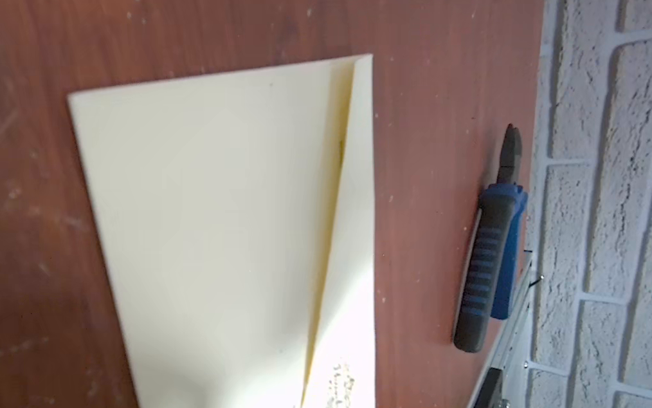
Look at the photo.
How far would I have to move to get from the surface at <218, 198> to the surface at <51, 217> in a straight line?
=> Around 1.6 in.
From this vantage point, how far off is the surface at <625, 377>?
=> I'd estimate 25.2 in.
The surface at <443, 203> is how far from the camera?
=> 10.6 in or so.
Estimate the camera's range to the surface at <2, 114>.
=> Close to 2.3 in.
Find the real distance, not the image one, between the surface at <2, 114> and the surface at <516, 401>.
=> approx 30.2 in
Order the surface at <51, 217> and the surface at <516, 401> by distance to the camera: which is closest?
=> The surface at <51, 217> is closest.
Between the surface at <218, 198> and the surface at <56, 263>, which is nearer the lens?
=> The surface at <56, 263> is nearer the lens.
